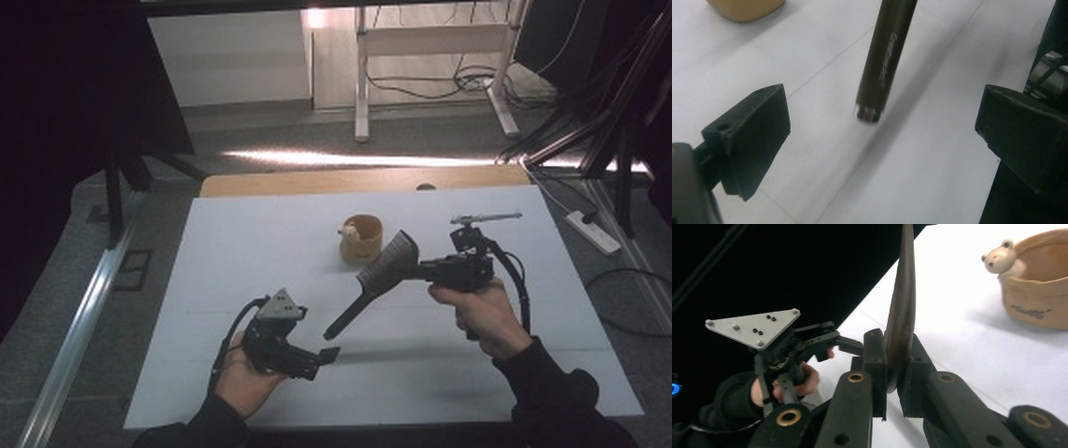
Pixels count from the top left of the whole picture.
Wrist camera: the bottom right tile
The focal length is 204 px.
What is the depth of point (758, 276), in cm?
97.1
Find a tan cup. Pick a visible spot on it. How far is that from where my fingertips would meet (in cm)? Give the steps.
Where the fingertips would meet: pixel (885, 347), depth ~ 11.2 cm
Tan cup: pixel (1040, 294), depth ~ 18.7 cm
Forward = object depth - fingertip depth = 18.7 - 11.2 = 7.5 cm
Right of the fingertips ~ 15.0 cm
Down from the fingertips ~ -4.5 cm
Distance = sqrt(forward**2 + right**2 + down**2) = sqrt(7.5**2 + 15.0**2 + (-4.5)**2) = 17.4 cm
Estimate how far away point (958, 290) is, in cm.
34.4
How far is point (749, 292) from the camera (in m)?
0.981
